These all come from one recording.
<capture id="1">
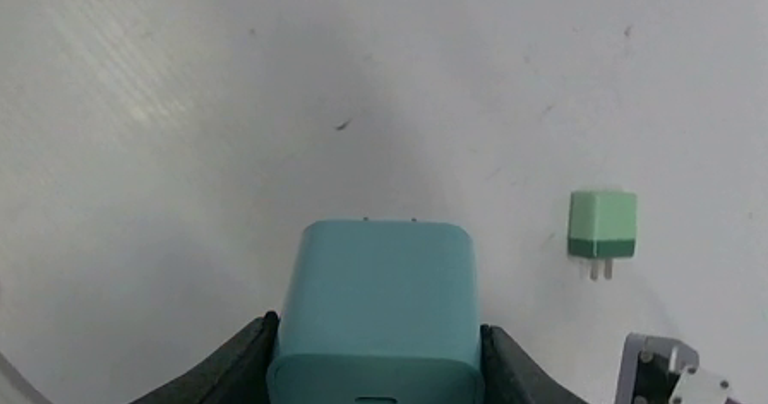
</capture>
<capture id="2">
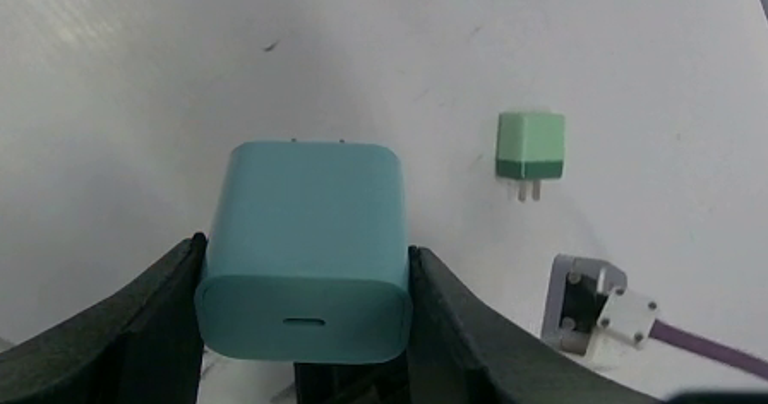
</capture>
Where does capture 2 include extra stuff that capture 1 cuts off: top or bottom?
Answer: bottom
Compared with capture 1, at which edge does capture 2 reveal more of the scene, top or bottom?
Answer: bottom
